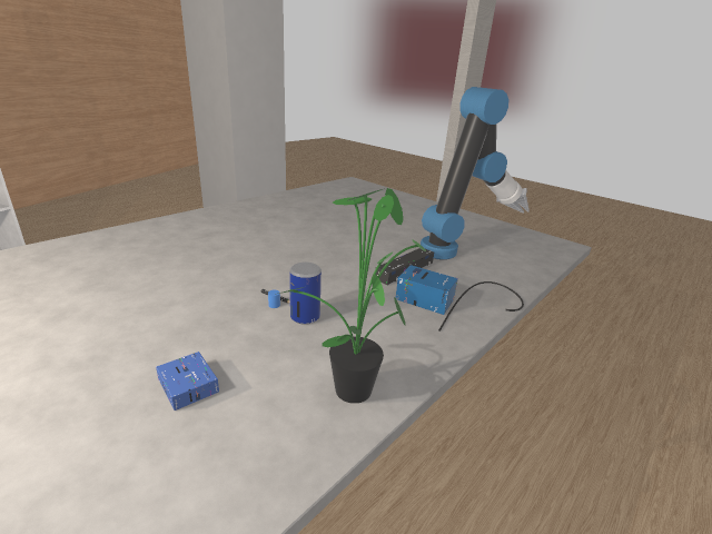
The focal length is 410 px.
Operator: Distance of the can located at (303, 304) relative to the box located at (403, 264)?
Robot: Approximately 34.9 cm.
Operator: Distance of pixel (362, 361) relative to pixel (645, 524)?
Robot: Approximately 113.0 cm.
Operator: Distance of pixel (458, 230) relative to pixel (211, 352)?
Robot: Approximately 77.1 cm.
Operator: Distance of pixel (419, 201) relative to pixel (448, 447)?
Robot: Approximately 96.0 cm.
